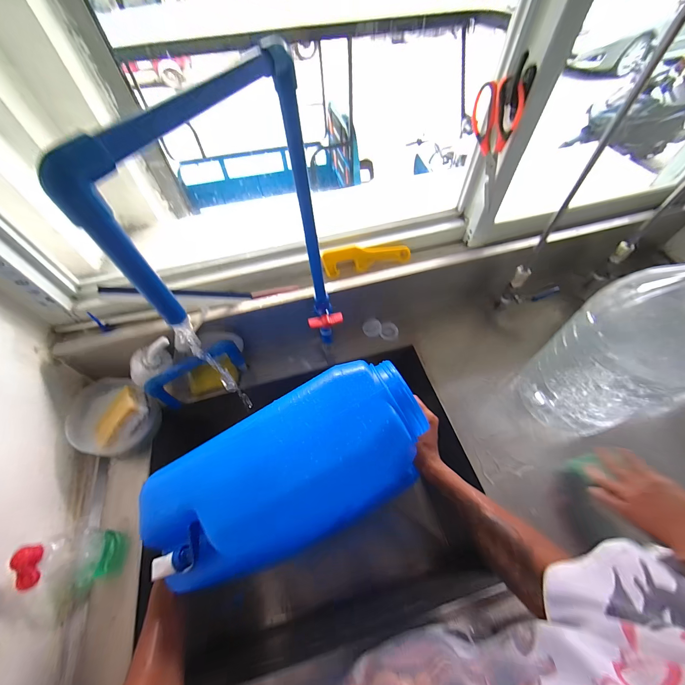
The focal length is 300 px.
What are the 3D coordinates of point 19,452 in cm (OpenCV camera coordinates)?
(-51.6, 17.6, 47.4)

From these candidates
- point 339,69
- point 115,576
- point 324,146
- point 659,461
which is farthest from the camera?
point 324,146

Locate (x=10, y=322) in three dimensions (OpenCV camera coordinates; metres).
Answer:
(-0.587, -0.035, 0.525)

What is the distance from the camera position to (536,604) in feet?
1.151

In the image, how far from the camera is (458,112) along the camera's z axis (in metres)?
2.217

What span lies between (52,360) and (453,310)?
2.985 feet

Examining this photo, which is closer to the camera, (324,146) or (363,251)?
(363,251)

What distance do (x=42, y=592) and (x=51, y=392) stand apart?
0.320 meters

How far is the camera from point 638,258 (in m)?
0.877

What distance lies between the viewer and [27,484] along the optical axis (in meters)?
0.467

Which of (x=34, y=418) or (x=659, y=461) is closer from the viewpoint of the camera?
(x=34, y=418)

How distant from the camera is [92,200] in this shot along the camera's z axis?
19.0cm

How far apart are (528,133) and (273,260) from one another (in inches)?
21.06

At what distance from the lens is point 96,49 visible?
64.1 centimetres

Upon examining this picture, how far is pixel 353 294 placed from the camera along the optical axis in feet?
2.356

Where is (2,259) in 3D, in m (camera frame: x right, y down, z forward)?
(-0.558, -0.137, 0.488)

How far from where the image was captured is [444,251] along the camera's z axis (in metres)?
0.726

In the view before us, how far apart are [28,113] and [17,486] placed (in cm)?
69.5

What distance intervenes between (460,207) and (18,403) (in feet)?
3.137

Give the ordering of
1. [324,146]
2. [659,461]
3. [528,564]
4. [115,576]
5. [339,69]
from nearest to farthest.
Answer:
1. [528,564]
2. [115,576]
3. [659,461]
4. [339,69]
5. [324,146]

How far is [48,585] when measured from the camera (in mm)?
440

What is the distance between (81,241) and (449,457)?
95.6 cm

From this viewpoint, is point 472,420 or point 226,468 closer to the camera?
point 226,468
